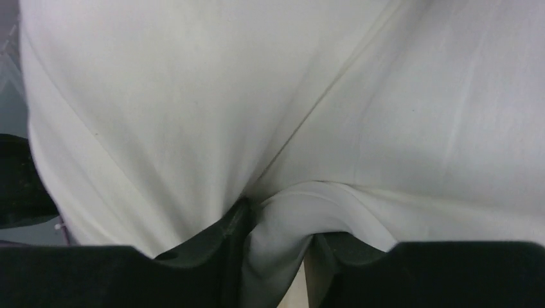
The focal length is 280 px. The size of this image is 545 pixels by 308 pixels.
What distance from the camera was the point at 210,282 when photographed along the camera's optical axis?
0.07 m

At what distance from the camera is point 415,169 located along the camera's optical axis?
0.419 ft

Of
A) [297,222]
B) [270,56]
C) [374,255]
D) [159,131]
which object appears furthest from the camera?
[159,131]

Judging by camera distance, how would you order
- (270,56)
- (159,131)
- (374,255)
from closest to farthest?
(374,255) < (270,56) < (159,131)

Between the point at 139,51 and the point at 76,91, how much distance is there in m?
0.05

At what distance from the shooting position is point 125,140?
0.551 feet

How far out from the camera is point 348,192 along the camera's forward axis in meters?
0.13

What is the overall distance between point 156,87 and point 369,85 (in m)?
0.12

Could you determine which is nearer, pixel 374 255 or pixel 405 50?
pixel 374 255

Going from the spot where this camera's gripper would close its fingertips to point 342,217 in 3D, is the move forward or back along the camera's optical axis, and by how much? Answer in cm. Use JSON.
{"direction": "back", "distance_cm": 3.5}

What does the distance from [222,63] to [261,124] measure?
0.04m

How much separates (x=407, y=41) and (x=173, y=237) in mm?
155

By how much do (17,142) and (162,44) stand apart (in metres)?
0.23

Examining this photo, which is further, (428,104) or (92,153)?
(92,153)

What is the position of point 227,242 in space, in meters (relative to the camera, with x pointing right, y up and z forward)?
(-0.016, -0.028, 0.091)

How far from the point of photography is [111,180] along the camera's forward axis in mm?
172

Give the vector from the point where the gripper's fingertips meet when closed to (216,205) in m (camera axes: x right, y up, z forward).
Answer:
(-0.030, 0.002, -0.004)

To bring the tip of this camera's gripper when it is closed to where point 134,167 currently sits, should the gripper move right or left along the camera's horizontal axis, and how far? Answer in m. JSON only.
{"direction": "left", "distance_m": 0.084}

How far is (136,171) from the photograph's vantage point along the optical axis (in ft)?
0.54

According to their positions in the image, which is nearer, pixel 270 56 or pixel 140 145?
pixel 270 56

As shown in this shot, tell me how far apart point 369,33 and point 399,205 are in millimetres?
80

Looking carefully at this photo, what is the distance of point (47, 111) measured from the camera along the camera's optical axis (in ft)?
0.59

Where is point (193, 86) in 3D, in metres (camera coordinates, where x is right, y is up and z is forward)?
(-0.046, 0.039, 0.153)

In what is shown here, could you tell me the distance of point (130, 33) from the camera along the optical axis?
0.552 ft

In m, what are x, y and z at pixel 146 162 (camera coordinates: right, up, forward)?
(-0.077, -0.003, 0.163)

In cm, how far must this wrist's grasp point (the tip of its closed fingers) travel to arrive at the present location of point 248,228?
2.9

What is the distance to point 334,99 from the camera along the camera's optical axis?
131mm
